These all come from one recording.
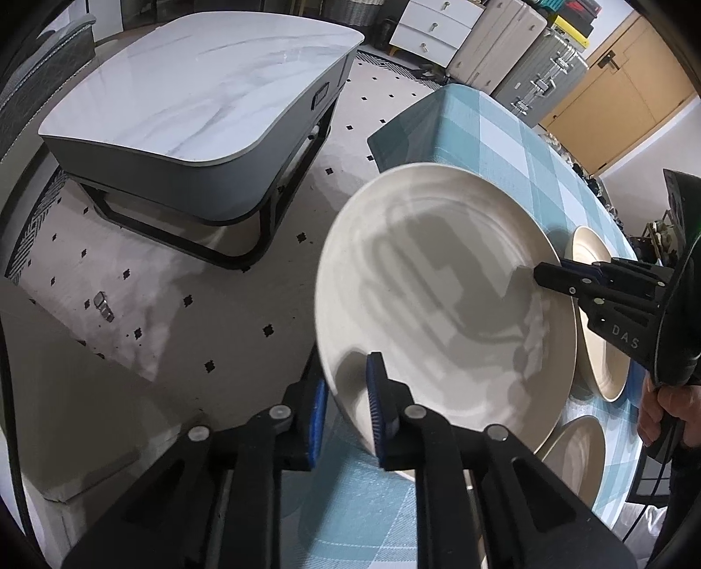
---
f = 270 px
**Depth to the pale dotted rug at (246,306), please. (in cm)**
around 54.9 cm

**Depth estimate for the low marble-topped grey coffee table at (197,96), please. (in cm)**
around 26.0 cm

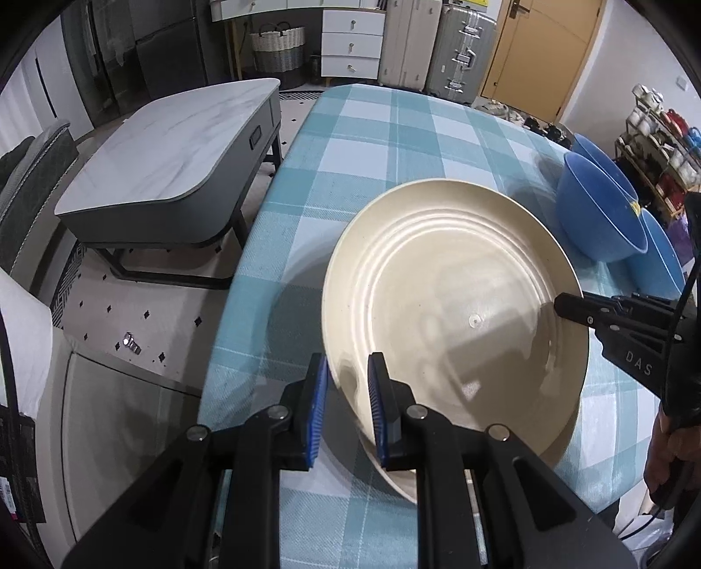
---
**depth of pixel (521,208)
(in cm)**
around 17.0 cm

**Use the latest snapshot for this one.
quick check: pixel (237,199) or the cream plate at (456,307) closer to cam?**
the cream plate at (456,307)

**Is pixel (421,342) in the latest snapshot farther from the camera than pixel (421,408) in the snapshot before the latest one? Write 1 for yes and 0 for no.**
1

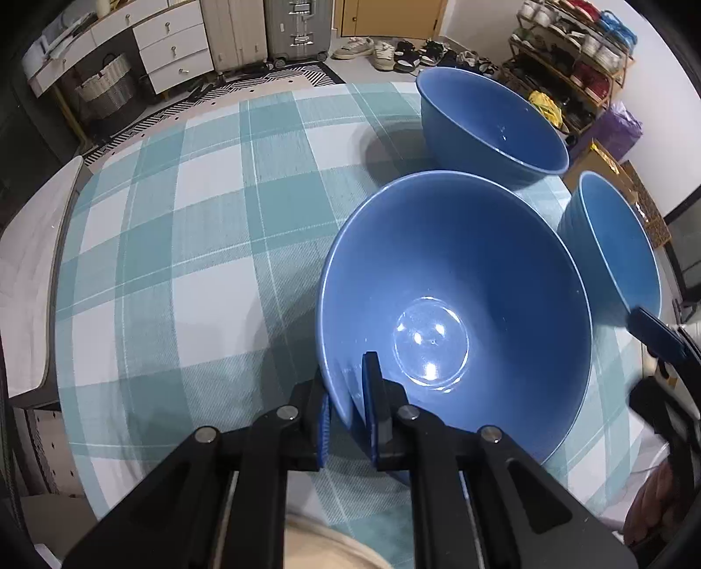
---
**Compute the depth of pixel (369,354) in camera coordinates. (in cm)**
around 11.3 cm

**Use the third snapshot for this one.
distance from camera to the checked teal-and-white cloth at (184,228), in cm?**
around 20.9 cm

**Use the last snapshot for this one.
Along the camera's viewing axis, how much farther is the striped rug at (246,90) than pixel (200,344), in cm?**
around 79.5 cm

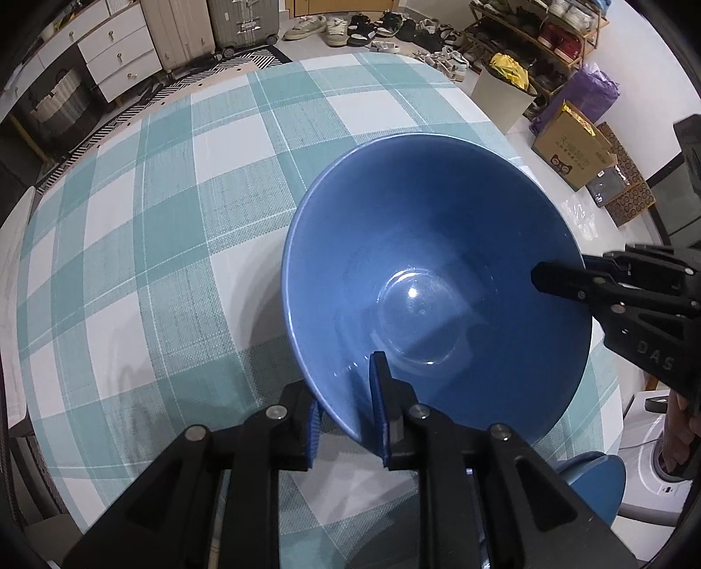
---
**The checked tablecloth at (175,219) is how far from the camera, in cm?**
around 18.8 cm

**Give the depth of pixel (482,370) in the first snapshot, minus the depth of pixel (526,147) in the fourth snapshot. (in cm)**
-74.3 cm

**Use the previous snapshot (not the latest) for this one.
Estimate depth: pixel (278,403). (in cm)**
around 16.9 cm

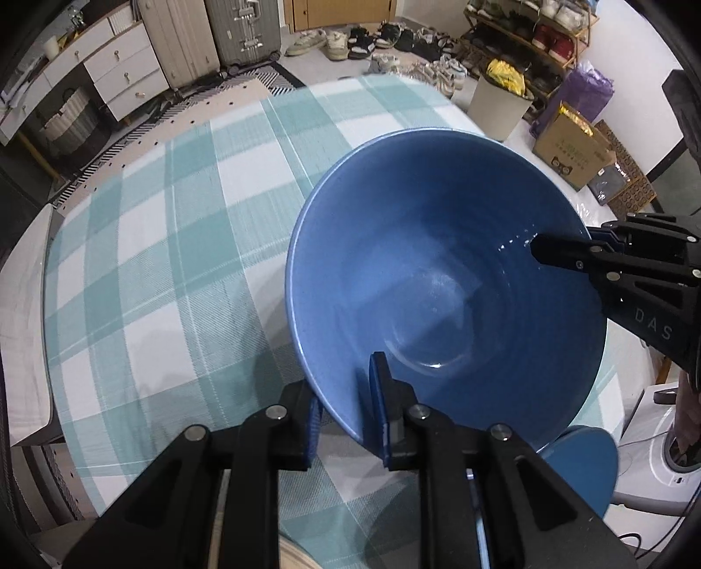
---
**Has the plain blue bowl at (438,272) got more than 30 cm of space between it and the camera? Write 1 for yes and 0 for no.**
0

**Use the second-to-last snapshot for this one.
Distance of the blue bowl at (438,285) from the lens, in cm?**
around 17.7 cm

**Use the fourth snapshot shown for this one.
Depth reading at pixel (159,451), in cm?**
around 13.9 cm

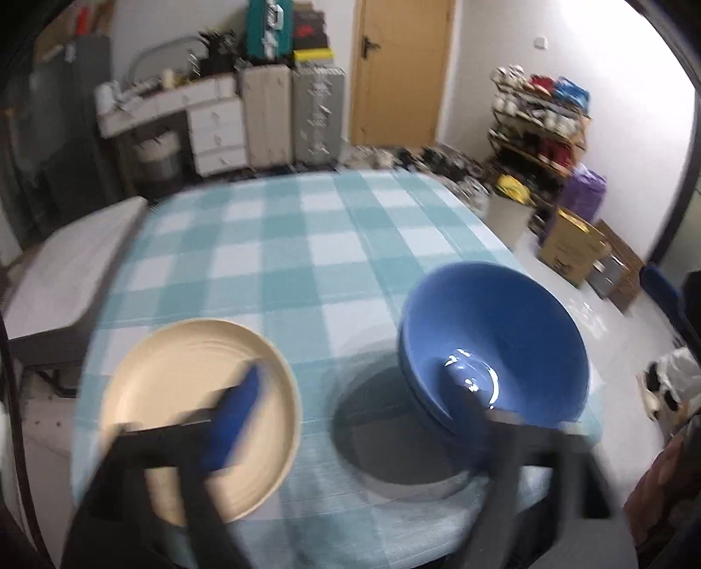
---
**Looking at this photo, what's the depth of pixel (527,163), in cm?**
around 137.8 cm

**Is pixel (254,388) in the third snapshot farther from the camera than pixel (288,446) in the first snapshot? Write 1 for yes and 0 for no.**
1

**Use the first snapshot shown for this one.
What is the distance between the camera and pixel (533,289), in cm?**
around 17.3 cm

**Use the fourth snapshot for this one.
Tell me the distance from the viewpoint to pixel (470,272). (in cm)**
around 17.5 cm

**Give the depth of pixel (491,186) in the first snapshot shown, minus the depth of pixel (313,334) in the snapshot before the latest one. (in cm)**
5.7 cm

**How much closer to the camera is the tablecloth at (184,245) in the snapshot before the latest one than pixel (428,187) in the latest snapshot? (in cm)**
35.3 cm

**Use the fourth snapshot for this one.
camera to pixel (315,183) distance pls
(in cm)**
around 10.9 cm

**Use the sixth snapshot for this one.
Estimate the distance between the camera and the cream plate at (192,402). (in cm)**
around 20.9 cm

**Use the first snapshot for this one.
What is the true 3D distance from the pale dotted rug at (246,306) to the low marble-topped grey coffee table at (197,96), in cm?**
around 42.3 cm

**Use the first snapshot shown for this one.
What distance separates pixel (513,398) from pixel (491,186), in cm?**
around 14.8 cm

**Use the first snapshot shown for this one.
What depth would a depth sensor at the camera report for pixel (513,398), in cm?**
around 14.5 cm

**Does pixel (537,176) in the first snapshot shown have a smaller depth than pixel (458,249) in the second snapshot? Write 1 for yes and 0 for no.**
0

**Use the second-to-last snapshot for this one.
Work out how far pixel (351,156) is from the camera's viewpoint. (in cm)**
around 11.6 cm

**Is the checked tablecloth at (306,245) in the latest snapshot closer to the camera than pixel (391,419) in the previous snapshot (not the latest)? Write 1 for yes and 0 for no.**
0

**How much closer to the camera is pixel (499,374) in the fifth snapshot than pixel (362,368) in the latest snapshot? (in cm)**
10.9 cm

